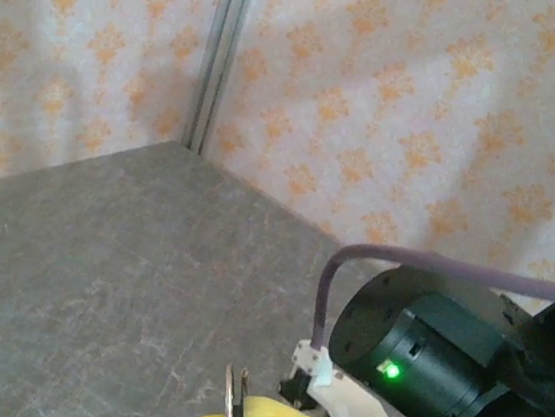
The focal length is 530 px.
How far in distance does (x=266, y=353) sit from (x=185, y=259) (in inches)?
6.07

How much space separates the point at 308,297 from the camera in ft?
2.012

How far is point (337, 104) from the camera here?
0.751 meters

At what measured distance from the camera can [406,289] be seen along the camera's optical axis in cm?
24.1

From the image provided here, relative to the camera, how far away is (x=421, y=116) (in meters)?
0.695

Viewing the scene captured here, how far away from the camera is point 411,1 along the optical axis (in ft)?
2.192

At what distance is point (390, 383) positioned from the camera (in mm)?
233

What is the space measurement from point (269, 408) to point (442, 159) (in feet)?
2.149

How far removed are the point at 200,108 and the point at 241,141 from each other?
0.281 ft

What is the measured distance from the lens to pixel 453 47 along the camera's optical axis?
0.656 m

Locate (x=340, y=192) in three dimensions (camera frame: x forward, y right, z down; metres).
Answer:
(0.781, 0.090, -0.023)

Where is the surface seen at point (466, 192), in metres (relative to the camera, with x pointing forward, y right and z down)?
(0.686, 0.237, -0.019)

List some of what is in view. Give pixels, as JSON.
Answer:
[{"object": "keyring", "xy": [234, 395]}]

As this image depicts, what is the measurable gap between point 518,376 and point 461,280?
4.5 centimetres

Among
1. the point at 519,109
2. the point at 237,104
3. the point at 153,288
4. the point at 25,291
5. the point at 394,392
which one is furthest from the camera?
the point at 237,104

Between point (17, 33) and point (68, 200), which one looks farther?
point (68, 200)

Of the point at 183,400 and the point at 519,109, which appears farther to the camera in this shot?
the point at 519,109

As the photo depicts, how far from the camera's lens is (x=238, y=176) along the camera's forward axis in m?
0.872
